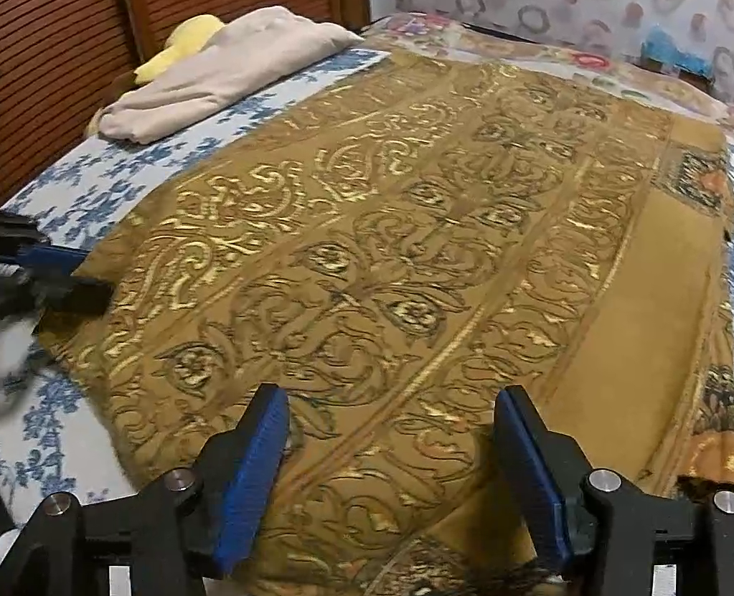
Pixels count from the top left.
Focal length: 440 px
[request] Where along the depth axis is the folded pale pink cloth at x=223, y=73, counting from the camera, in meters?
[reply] 0.345m
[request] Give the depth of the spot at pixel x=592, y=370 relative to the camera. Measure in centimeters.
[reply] 12.4cm
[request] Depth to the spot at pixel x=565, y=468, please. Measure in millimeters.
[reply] 79mm
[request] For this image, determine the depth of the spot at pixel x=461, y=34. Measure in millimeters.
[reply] 1217mm
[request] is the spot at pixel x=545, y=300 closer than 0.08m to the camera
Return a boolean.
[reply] False
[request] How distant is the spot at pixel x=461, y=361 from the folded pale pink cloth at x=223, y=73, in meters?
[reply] 0.342m
